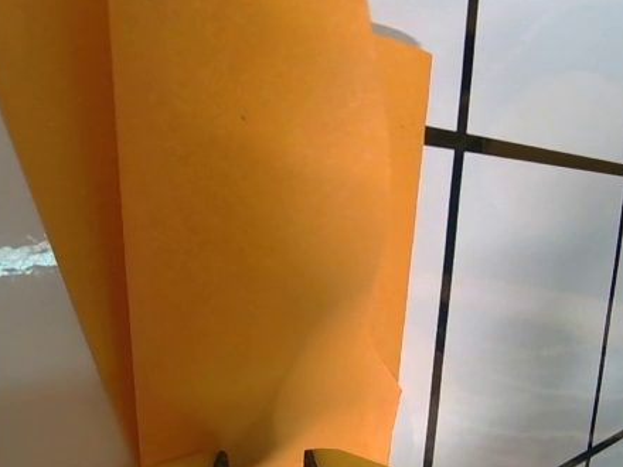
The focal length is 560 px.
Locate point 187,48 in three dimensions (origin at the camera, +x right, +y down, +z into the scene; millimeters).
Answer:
(-16, -24, 74)

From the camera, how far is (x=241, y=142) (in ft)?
0.268

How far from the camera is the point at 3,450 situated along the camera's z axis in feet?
0.221

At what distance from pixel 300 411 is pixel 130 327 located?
0.040 m

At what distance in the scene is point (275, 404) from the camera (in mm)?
97

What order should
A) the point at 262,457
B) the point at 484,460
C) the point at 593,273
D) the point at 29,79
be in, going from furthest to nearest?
the point at 593,273 → the point at 484,460 → the point at 262,457 → the point at 29,79

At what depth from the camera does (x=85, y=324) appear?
2.90 inches

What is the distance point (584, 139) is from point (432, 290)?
0.079 metres

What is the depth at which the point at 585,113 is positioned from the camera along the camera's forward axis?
0.172 meters

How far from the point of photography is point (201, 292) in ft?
0.270

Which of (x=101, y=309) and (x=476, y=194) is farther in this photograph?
(x=476, y=194)

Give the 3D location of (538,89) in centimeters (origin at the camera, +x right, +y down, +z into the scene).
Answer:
(5.8, -3.7, 15.2)

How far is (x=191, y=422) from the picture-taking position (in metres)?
0.085

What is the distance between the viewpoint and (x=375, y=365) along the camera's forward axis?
11.4 centimetres

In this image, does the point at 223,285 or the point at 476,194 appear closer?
the point at 223,285

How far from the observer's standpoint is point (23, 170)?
6.7cm

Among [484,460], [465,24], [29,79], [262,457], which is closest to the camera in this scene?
[29,79]

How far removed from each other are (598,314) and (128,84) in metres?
0.178

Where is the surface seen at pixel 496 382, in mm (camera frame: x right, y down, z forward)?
(49, 40, 153)

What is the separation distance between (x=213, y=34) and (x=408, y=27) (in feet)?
0.169

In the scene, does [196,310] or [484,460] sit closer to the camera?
[196,310]

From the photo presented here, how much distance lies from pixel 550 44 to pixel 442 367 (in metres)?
0.087

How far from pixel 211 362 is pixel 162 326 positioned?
0.036ft
